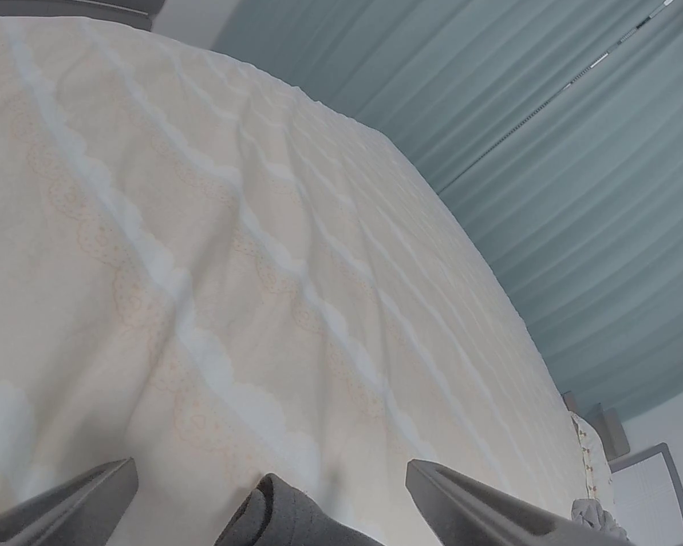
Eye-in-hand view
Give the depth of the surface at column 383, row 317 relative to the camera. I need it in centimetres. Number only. 21.9
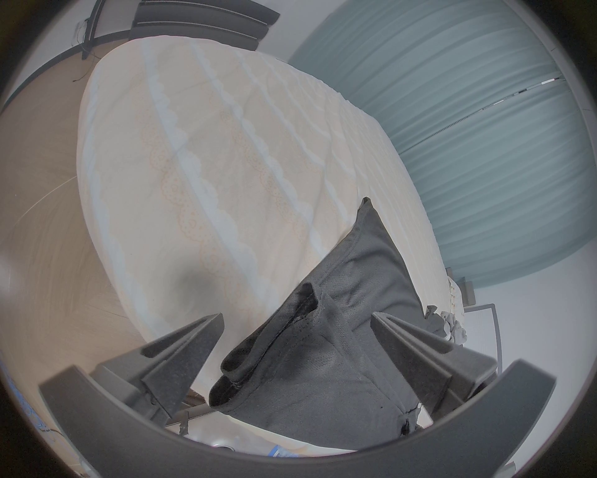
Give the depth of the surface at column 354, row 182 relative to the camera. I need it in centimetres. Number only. 25.5
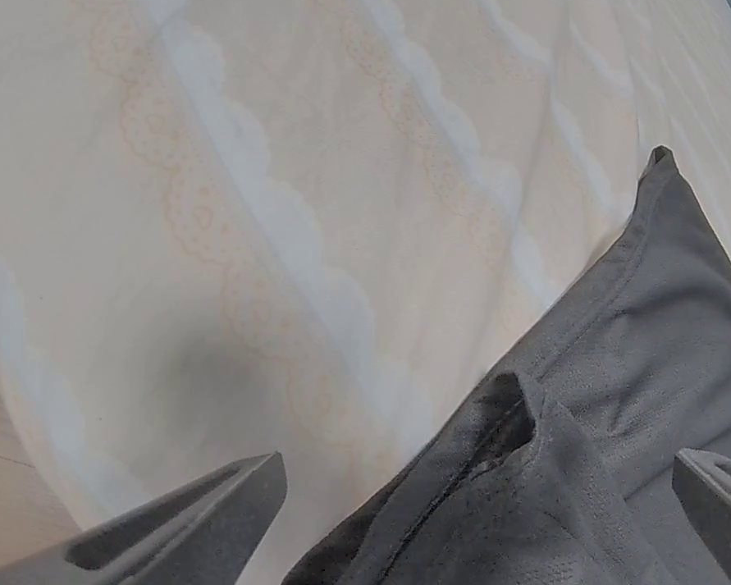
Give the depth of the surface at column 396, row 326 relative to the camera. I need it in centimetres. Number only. 12.6
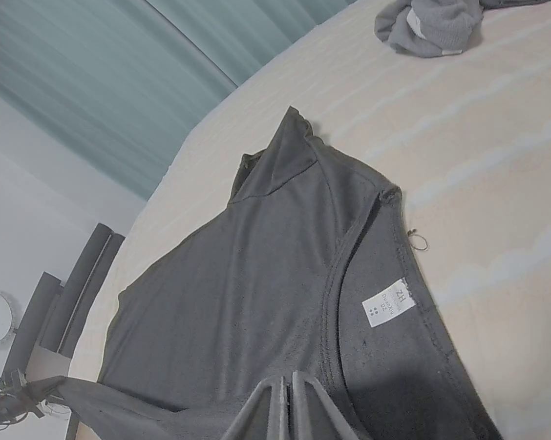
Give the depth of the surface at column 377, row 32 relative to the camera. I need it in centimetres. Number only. 37.0
